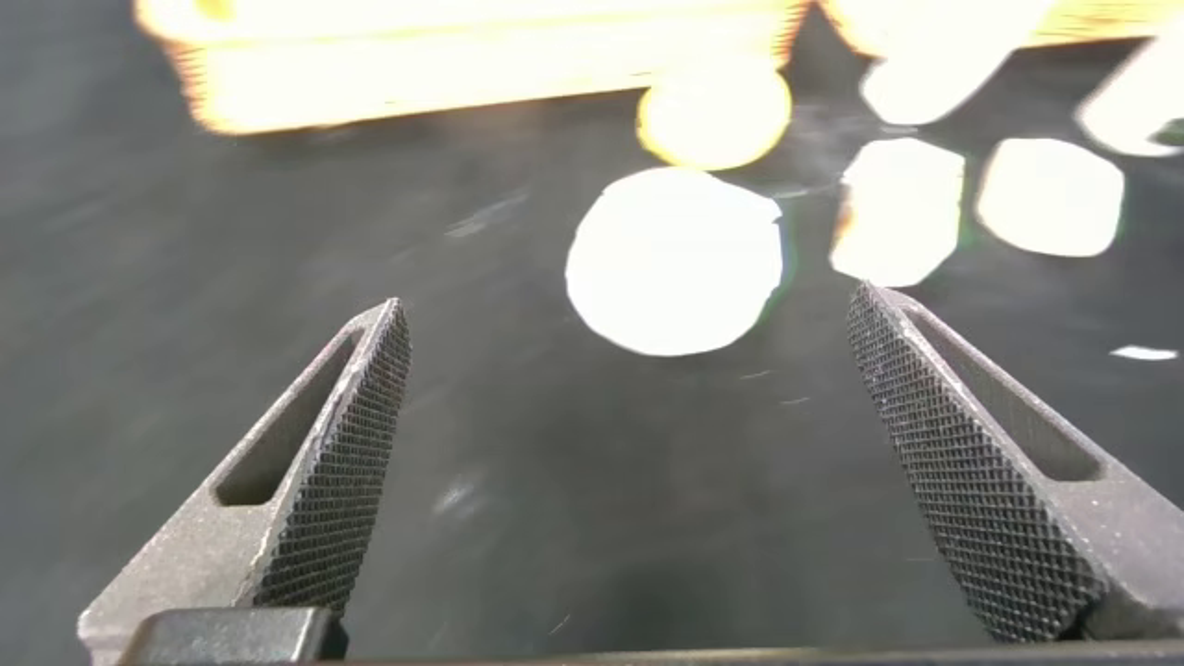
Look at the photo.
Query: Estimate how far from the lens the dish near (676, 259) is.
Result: 34.0 cm
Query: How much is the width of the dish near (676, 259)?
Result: 11.9 cm
